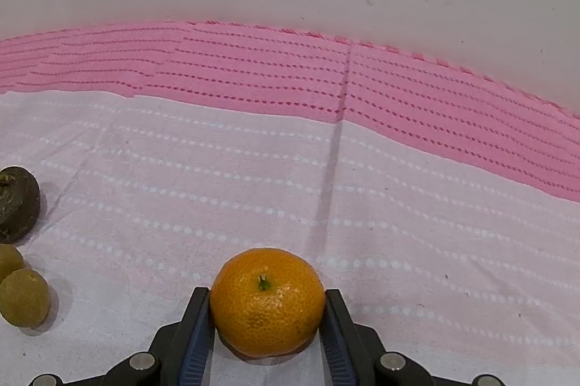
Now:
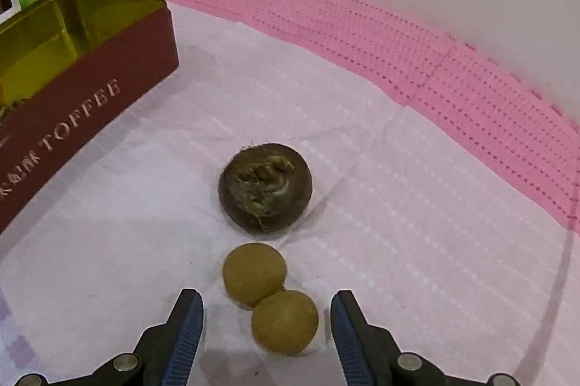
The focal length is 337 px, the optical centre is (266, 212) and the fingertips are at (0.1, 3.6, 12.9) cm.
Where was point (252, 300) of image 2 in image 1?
out of view
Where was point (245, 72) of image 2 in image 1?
[8, 128]
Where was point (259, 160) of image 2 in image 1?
out of view
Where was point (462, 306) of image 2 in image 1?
[203, 232]
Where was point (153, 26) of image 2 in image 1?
out of view
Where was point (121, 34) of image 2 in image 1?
out of view
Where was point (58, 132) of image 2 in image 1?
out of view
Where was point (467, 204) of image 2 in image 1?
[202, 145]
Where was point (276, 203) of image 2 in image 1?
[6, 210]
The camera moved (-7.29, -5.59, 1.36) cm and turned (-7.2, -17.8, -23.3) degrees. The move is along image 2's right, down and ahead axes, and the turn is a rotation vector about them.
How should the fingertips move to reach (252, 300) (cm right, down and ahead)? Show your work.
In image 1: out of view, so can't triangulate
Depth by eye: about 12.6 cm
Right of the camera = (x - centre x) * depth / focal length = (252 - 266) * 12.6 / 337 = -0.5 cm
Down from the camera = (y - centre y) * depth / focal length = (300 - 212) * 12.6 / 337 = 3.3 cm
Offset = (right, down, depth) - fingertips = (-0.5, 3.3, 12.6) - (0.1, 3.6, 12.9) = (-0.6, -0.3, -0.3) cm
Between the fingers? yes
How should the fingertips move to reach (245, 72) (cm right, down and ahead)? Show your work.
In image 1: (8, 128)
Lens distortion: too large to triangulate
Depth by eye: about 21.7 cm
Right of the camera: about -1.4 cm
Down from the camera: about -9.6 cm
Offset = (right, down, depth) - fingertips = (-1.4, -9.6, 21.7) - (0.1, 3.6, 12.9) = (-1.5, -13.2, 8.8) cm
Between the fingers? no
